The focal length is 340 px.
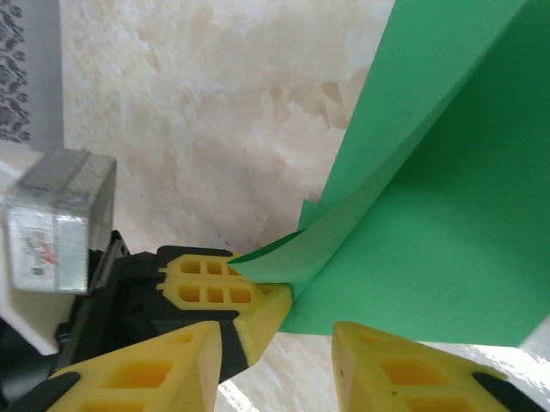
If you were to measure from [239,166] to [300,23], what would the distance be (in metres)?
0.085

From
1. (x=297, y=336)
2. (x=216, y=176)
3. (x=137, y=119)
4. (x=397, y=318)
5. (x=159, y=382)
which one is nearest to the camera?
(x=159, y=382)

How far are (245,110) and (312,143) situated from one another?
5.5 cm

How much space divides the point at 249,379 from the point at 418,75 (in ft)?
0.660

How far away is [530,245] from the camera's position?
0.105 m

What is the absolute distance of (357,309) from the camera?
6.00 inches

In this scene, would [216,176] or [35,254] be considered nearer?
[35,254]

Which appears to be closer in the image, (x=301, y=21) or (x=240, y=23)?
(x=301, y=21)

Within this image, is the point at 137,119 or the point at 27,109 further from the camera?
the point at 27,109

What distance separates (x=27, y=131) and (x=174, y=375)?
598mm

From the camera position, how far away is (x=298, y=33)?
16.3cm

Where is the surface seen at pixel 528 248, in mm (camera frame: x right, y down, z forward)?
(79, 12, 105)

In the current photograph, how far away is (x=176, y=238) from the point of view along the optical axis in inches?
10.77

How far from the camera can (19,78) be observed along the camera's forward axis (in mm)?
489

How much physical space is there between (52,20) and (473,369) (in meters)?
0.623

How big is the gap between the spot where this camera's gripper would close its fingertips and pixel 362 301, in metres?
0.069

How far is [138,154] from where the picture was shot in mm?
312

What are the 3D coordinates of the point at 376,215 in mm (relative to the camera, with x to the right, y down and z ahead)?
(42, 3, 140)

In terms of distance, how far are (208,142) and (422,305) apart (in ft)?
0.534

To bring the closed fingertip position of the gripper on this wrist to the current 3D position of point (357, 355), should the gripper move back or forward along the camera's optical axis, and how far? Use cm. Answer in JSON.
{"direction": "back", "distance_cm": 2.3}

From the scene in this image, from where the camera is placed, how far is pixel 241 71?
0.195 metres

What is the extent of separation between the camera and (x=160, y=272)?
0.521 ft

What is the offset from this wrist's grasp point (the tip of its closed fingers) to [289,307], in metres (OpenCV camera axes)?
(0.006, 0.014, 0.077)

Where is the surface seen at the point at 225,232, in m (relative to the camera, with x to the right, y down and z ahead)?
(-0.033, 0.015, 0.224)

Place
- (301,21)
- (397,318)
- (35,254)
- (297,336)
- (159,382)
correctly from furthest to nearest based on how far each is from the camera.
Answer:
1. (297,336)
2. (301,21)
3. (397,318)
4. (35,254)
5. (159,382)

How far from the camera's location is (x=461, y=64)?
0.369 feet

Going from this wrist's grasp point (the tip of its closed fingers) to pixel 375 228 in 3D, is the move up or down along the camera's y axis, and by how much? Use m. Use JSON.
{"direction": "up", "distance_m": 0.027}
